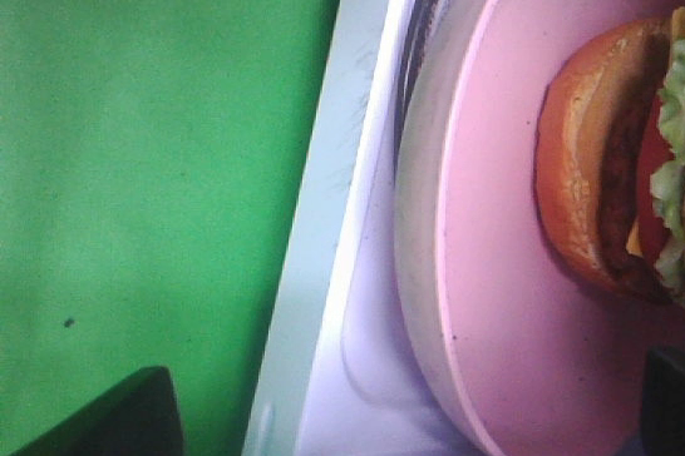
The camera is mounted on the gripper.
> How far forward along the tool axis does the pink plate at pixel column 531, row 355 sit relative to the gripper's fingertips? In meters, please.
0.112 m
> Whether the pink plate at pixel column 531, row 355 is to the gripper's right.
Yes
